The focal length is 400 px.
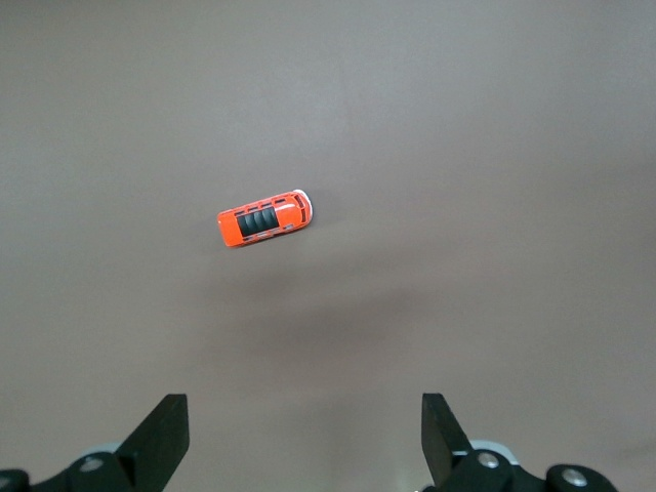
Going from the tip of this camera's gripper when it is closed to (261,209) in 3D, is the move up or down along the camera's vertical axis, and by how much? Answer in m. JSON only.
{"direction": "up", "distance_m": 0.115}

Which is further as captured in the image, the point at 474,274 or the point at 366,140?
the point at 474,274

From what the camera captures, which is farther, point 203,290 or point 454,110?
point 203,290

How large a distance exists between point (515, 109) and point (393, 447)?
54.2 cm

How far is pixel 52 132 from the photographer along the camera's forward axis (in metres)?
0.536

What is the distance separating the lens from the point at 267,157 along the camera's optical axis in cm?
54.7

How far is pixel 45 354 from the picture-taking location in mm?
599

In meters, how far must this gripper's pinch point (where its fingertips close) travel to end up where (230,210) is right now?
0.392

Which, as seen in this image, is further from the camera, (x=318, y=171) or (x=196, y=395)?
(x=196, y=395)

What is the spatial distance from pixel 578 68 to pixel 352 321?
1.533ft

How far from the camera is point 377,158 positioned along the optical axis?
0.549 metres

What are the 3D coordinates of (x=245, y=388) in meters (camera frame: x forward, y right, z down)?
(0.614, -0.133, 0.215)

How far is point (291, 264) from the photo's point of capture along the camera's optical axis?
22.75 inches

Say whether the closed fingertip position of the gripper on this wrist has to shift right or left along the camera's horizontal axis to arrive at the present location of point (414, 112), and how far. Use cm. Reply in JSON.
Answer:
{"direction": "right", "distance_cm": 12.3}

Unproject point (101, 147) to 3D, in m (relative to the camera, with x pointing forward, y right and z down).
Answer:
(0.540, -0.314, -0.142)

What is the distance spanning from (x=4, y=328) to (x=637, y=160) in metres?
0.952

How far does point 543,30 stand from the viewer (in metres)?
0.519

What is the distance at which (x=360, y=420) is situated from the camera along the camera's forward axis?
24.73 inches

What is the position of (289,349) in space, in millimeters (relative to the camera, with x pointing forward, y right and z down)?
(603, -63, 149)

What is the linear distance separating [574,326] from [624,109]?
31.8 cm

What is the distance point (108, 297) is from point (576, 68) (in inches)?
28.82

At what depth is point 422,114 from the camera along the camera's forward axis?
53.8 centimetres

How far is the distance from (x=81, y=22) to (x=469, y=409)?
780 millimetres

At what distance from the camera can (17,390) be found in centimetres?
61.0

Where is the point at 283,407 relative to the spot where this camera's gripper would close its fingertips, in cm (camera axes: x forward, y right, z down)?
(45.8, -6.5, 18.4)
